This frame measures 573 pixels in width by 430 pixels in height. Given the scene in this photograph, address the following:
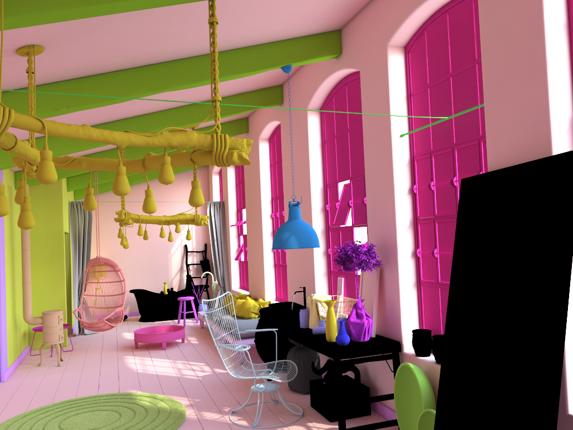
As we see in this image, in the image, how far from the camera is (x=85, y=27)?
365cm

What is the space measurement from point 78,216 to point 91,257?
2.11m

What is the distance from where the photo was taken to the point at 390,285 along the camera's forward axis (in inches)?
187

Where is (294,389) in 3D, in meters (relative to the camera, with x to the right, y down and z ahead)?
(0.09, 1.96, 5.78)

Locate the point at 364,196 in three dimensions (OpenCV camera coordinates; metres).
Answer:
(0.88, -0.28, 5.62)

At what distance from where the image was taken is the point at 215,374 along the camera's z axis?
676 cm

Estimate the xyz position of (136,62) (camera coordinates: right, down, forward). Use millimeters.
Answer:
(-1427, -1498, 4714)

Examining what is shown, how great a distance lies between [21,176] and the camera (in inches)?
140

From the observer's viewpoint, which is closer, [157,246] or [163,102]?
[163,102]

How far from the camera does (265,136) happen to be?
8.77 metres

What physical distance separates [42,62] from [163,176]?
1.94m

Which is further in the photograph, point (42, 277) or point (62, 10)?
point (42, 277)

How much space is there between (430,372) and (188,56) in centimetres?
374

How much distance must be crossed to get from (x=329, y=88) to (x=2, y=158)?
4201 mm

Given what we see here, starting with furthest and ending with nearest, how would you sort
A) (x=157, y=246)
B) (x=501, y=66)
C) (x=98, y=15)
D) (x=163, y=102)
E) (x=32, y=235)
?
1. (x=157, y=246)
2. (x=32, y=235)
3. (x=163, y=102)
4. (x=501, y=66)
5. (x=98, y=15)

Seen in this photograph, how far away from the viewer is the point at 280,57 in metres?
5.33

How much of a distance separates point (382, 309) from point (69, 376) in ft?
15.4

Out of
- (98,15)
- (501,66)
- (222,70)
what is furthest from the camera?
(222,70)

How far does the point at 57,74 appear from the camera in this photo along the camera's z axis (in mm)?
4405

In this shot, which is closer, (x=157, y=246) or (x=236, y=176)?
(x=236, y=176)

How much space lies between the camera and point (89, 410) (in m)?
5.33

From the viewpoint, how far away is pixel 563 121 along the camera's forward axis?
3015mm

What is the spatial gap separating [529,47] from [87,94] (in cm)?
374
